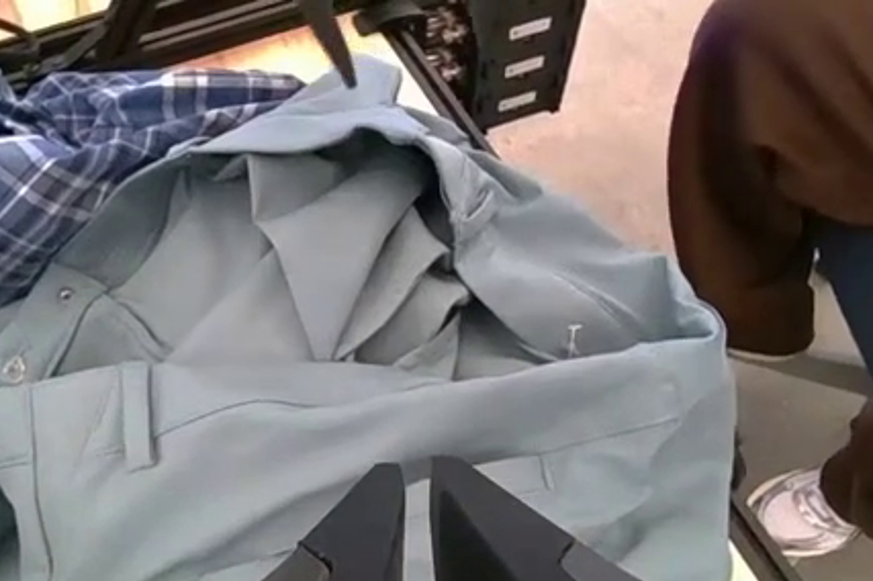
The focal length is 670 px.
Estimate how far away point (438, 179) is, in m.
0.33
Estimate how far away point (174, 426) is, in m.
0.28
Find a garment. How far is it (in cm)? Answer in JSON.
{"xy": [328, 305], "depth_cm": 30.6}
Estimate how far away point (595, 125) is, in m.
1.49
